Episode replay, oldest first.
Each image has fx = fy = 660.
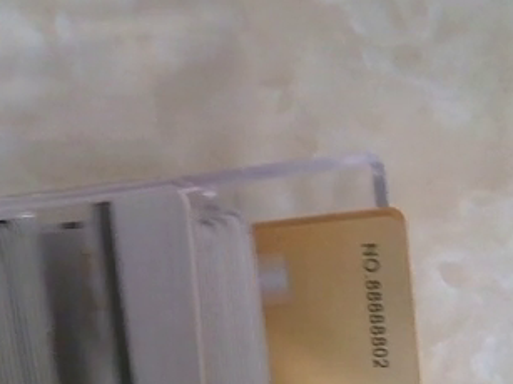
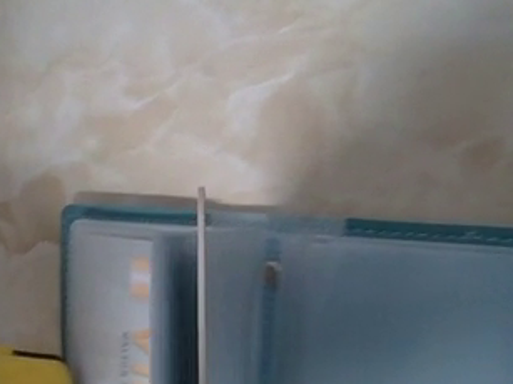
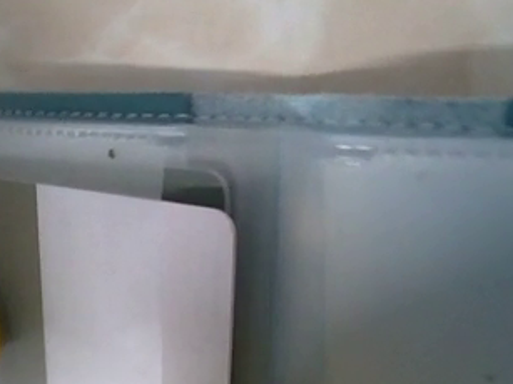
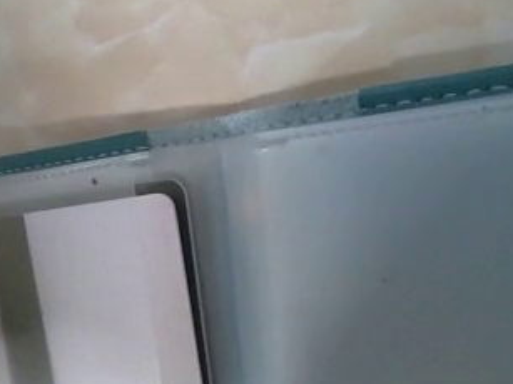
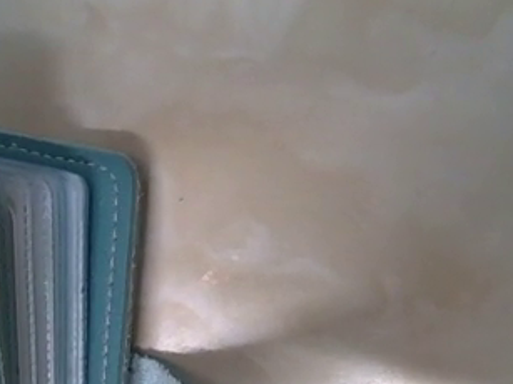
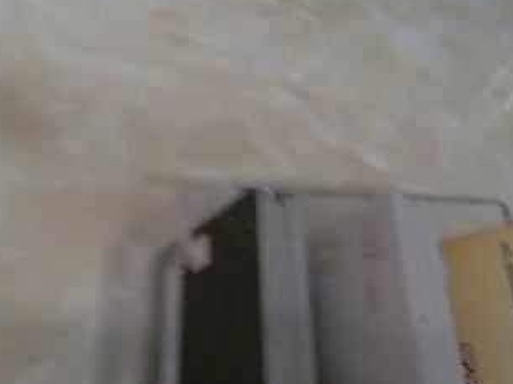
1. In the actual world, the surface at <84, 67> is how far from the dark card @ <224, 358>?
The vector from the surface at <84, 67> to the dark card @ <224, 358> has a length of 15.9 cm.
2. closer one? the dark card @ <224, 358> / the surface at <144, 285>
Looking at the dark card @ <224, 358> and the surface at <144, 285>, what sits nearer the lens is the dark card @ <224, 358>.
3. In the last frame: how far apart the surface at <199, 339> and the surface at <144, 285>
The Euclidean distance from the surface at <199, 339> to the surface at <144, 285> measures 5.2 cm.
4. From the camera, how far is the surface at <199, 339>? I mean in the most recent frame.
From where the picture was taken, the surface at <199, 339> is about 18.2 cm away.
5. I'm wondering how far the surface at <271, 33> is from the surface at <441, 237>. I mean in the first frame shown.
The segment joining the surface at <441, 237> and the surface at <271, 33> has a length of 8.5 cm.
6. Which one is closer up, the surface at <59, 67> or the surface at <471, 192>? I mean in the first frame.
Measured from the camera, the closer of the surface at <59, 67> and the surface at <471, 192> is the surface at <59, 67>.
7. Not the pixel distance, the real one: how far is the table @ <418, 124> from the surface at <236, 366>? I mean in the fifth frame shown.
distance from the table @ <418, 124> to the surface at <236, 366> is roughly 5.5 cm
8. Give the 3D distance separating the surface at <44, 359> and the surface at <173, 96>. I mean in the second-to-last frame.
A string stretched from the surface at <44, 359> to the surface at <173, 96> would measure 5.4 cm.
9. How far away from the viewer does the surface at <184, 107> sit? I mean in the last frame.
From the look of it, the surface at <184, 107> is 28.6 cm from the camera.
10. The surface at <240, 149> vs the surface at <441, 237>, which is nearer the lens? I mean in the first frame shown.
Between the surface at <240, 149> and the surface at <441, 237>, the lens is nearest to the surface at <240, 149>.
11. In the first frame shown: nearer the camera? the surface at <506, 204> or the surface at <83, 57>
The surface at <506, 204> and the surface at <83, 57> differ in depth, and the closer of them is the surface at <83, 57>.
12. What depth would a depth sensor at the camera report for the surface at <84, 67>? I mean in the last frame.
From where the picture was taken, the surface at <84, 67> is about 28.1 cm away.
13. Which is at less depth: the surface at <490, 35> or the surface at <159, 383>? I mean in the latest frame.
Comparing the surface at <490, 35> with the surface at <159, 383>, the nearer to the camera is the surface at <159, 383>.
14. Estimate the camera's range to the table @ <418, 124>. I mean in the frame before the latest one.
Seen from the camera, the table @ <418, 124> lies at a depth of 10.3 cm.
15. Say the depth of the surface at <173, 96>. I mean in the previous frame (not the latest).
The depth of the surface at <173, 96> is 11.8 cm.
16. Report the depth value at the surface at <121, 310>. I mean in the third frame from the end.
The camera depth at the surface at <121, 310> is 12.2 cm.
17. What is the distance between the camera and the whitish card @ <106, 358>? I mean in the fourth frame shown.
Looking through the camera, the whitish card @ <106, 358> is about 12.5 cm away.
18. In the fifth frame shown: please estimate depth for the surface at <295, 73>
Relative to the camera, the surface at <295, 73> sits at a depth of 10.9 cm.
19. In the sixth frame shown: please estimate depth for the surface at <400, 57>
The camera's distance to the surface at <400, 57> comes out to 35.7 cm.
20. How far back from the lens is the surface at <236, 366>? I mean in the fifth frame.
The camera depth at the surface at <236, 366> is 12.3 cm.
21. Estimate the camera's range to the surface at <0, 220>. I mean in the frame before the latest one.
Measured from the camera, the surface at <0, 220> is 10.8 cm away.
